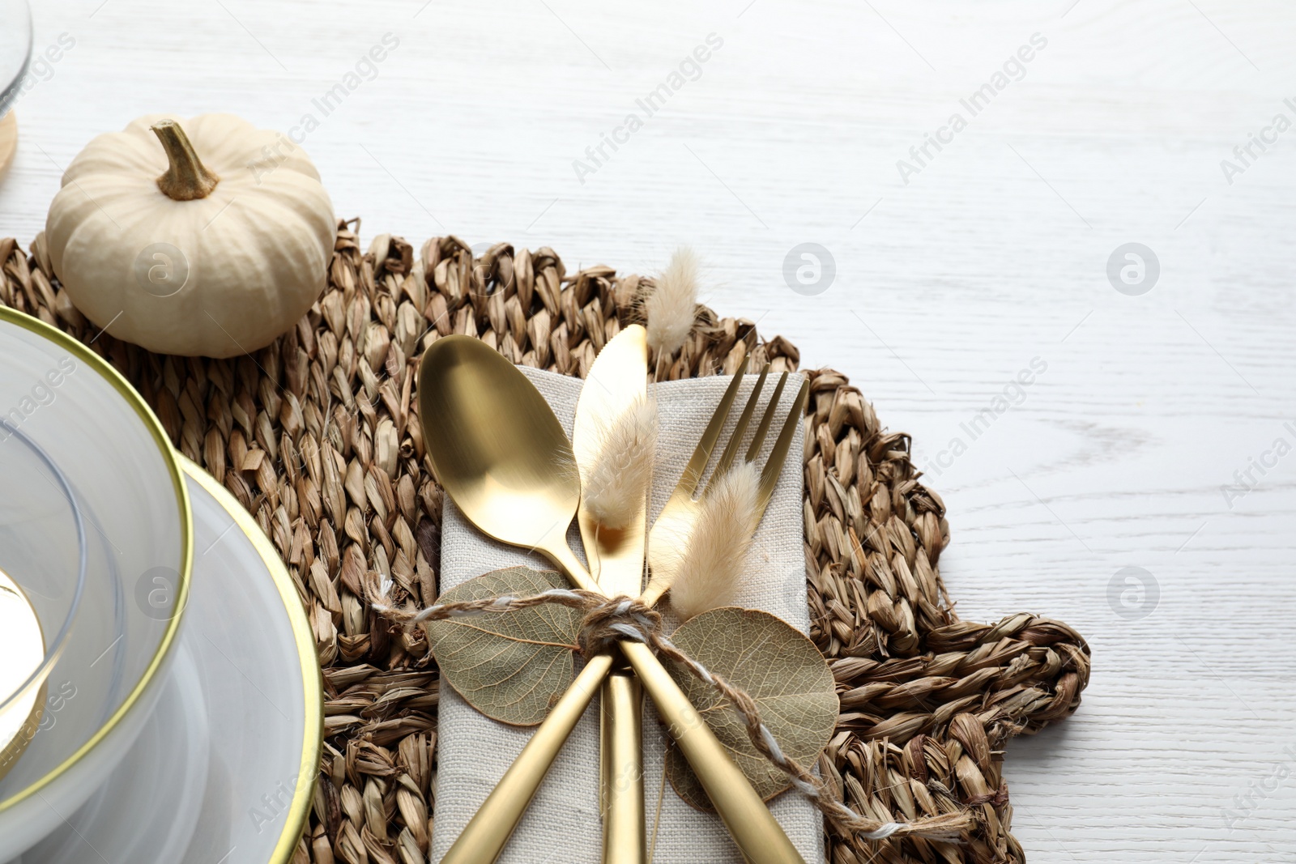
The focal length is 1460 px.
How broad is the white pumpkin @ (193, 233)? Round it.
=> 8 cm
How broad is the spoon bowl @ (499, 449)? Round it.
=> 4 cm
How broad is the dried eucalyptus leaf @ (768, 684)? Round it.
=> 5 cm
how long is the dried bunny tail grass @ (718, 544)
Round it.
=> 4 cm
